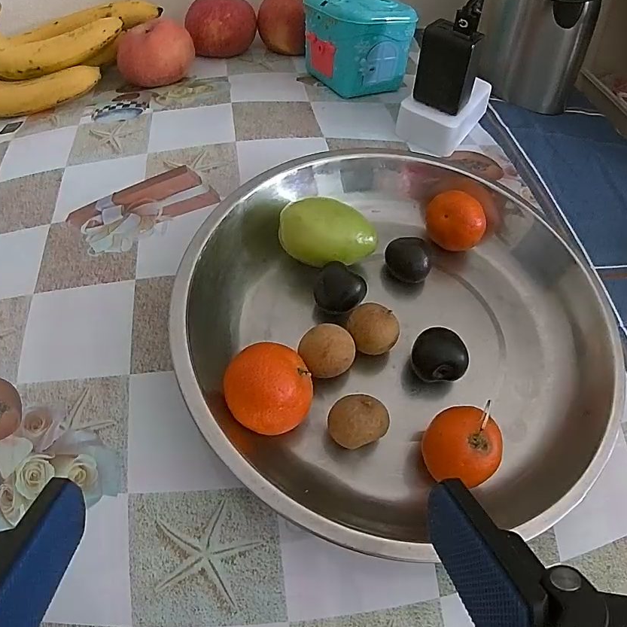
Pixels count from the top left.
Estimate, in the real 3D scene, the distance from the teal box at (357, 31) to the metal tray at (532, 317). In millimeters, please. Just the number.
252
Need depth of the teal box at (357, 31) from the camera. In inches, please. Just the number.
11.4
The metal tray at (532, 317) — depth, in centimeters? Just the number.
23.3
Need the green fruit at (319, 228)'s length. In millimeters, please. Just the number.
52
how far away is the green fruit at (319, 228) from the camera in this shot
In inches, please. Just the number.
9.1
